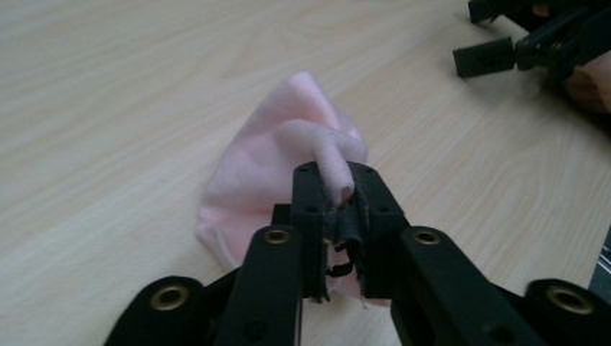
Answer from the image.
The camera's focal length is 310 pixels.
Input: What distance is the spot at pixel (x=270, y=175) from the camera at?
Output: 5.1 inches
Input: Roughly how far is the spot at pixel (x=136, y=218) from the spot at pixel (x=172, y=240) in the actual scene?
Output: 0.8 inches
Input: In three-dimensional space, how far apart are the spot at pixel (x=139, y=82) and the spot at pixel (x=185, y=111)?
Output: 1.4 inches
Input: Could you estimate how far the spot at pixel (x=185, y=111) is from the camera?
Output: 7.2 inches
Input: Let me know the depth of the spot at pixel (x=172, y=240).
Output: 5.7 inches
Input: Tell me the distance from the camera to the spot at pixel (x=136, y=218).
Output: 5.8 inches
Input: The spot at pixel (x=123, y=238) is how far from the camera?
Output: 5.6 inches
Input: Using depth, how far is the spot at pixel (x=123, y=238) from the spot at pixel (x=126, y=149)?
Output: 1.9 inches
